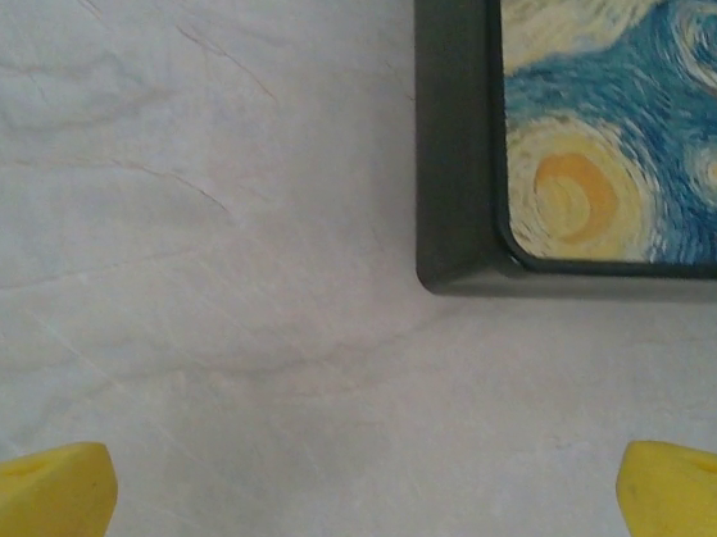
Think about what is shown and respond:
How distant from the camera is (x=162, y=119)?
0.691ft

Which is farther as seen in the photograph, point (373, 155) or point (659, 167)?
point (373, 155)

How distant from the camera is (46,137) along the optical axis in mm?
201

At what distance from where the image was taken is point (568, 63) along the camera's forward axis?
148 mm

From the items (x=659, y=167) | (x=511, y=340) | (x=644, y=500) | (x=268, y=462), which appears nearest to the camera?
(x=644, y=500)

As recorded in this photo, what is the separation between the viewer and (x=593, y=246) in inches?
5.48

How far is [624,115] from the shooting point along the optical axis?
0.15m

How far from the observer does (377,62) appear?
0.762ft

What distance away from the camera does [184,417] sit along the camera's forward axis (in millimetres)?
193

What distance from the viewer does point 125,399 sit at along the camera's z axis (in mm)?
191

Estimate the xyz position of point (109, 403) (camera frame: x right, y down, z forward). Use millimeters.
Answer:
(-94, 51, 190)

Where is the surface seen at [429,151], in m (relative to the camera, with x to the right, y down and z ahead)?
(0.029, -0.047, 0.205)

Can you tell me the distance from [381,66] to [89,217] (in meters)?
0.14

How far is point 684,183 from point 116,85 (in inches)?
8.38

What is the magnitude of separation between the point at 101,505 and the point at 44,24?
204mm

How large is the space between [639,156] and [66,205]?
0.671ft

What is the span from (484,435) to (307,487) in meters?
0.08

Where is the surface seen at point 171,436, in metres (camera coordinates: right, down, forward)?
(-0.072, 0.064, 0.191)

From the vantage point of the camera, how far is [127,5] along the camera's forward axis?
216 mm

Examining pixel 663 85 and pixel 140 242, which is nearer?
pixel 663 85

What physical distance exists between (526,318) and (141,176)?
17.5 cm

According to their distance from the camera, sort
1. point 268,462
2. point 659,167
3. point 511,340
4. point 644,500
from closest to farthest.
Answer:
point 644,500
point 659,167
point 268,462
point 511,340
